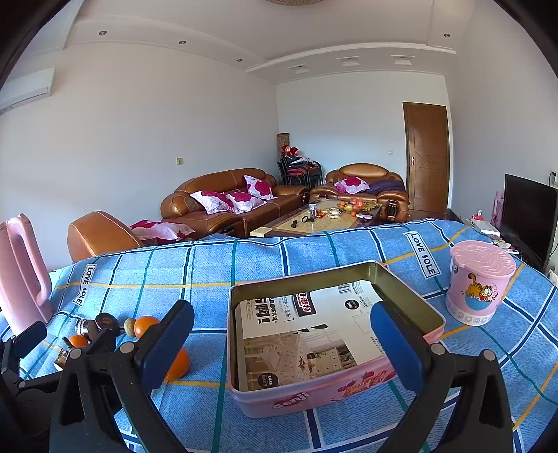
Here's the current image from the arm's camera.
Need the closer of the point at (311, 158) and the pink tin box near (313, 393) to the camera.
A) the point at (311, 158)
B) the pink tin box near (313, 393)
B) the pink tin box near (313, 393)
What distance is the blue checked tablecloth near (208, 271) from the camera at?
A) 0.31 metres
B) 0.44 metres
A) 0.31 metres
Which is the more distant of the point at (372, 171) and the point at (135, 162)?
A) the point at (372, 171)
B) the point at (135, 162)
A) the point at (372, 171)
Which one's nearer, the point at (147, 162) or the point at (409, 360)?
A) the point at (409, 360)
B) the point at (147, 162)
A) the point at (409, 360)
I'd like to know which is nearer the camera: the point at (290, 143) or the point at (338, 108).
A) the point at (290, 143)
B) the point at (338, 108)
B) the point at (338, 108)
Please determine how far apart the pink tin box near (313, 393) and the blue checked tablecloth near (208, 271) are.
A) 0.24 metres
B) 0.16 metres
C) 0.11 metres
A) 0.24 metres
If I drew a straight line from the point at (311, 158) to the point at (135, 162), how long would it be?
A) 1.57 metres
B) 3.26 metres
B) 3.26 metres
